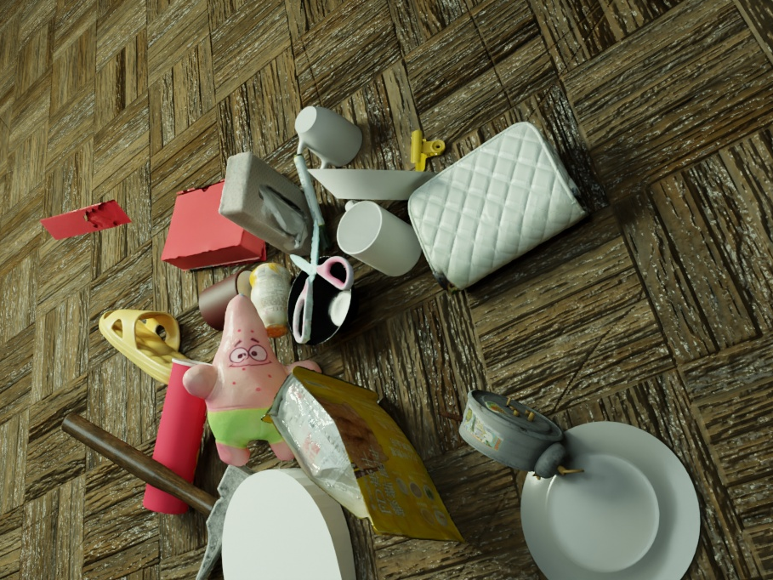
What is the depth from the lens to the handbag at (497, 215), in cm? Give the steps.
Edge pixels: (420, 246), (562, 163)
Actual span across the line of sight ≈ 19.6 cm
Span in pixels = √((562 − 420)² + (246 − 163)²) = 164 px
Focal length ≈ 780 px
Depth = focal length × actual span / span in pixels = 780 × 19.6 / 164 = 93.2 cm
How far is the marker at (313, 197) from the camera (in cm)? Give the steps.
Edge pixels: (298, 152), (324, 250)
Actual span across the line of sight ≈ 14.9 cm
Span in pixels = √((324 − 298)² + (250 − 152)²) = 101 px
Depth = focal length × actual span / span in pixels = 780 × 14.9 / 101 = 115.1 cm
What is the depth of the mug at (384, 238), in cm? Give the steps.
Edge pixels: (341, 218), (419, 258)
Actual span across the line of sight ≈ 11.7 cm
Span in pixels = √((419 − 341)² + (258 − 218)²) = 88 px
Depth = focal length × actual span / span in pixels = 780 × 11.7 / 88 = 103.7 cm
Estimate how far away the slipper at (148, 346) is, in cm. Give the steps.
Edge pixels: (99, 319), (169, 376)
Actual span across the line of sight ≈ 15.1 cm
Span in pixels = √((169 − 99)² + (376 − 319)²) = 90 px
Depth = focal length × actual span / span in pixels = 780 × 15.1 / 90 = 130.9 cm
